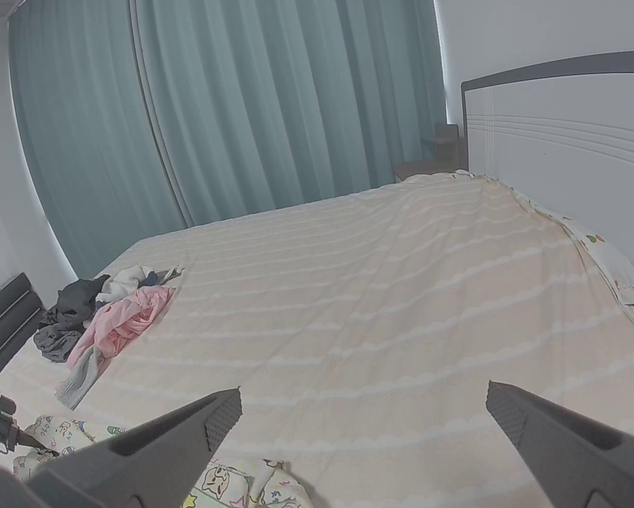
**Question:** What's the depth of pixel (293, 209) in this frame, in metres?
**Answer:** 1.29 m

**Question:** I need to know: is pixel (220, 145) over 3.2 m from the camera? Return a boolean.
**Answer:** False

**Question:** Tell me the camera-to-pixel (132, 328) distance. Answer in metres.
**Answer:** 0.62 m

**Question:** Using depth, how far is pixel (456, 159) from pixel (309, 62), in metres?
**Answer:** 0.96 m

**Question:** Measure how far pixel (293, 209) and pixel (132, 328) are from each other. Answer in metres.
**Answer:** 0.87 m

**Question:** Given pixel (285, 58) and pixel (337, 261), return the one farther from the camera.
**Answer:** Pixel (285, 58)

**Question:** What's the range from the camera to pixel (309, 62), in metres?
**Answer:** 1.26 m

